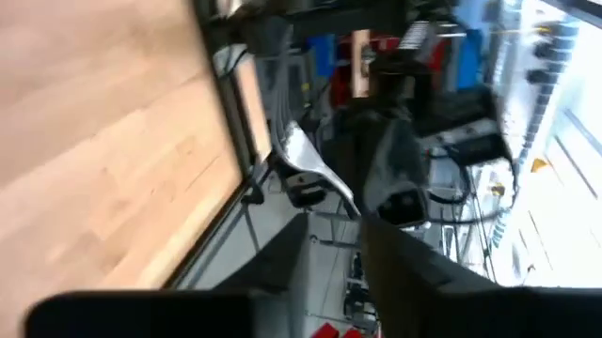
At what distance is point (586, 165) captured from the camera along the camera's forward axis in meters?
3.383

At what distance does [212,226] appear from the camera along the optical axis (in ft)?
2.269

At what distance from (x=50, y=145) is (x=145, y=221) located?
7.63 inches

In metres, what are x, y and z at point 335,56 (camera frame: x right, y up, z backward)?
(0.321, 1.119, -2.977)

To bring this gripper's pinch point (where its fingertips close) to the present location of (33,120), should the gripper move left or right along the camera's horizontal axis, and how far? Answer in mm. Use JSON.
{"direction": "left", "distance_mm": 320}

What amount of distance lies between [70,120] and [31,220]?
12.8 cm

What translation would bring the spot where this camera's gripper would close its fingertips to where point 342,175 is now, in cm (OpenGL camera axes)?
(1.8, 1.5, -11.0)

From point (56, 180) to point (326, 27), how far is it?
1.557ft

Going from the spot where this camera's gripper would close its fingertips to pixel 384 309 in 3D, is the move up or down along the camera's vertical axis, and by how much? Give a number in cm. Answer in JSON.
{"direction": "down", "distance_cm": 1.8}

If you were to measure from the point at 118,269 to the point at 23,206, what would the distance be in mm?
173

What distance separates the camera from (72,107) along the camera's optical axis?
386 millimetres

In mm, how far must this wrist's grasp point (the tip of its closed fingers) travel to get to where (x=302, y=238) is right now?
28

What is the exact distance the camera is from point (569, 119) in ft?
11.961

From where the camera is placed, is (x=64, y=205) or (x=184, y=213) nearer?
(x=64, y=205)

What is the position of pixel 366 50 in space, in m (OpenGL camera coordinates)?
(0.640, 1.212, -3.043)

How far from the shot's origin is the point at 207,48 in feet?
2.049

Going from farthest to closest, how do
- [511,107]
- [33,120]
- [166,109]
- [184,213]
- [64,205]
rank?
1. [511,107]
2. [184,213]
3. [166,109]
4. [64,205]
5. [33,120]

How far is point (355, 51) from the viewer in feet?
9.341

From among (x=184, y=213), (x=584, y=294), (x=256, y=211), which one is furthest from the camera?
(x=256, y=211)

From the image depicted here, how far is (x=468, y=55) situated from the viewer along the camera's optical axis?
3164 millimetres

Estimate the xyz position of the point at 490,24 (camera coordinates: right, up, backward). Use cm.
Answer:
(254.3, 197.8, -407.7)

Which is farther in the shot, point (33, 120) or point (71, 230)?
point (71, 230)

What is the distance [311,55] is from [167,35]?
195.4 centimetres

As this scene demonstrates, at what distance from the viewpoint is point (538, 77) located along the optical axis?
12.321 ft

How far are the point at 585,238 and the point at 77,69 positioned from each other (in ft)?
14.893

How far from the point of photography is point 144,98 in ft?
1.610

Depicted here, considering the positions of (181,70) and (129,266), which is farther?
(181,70)
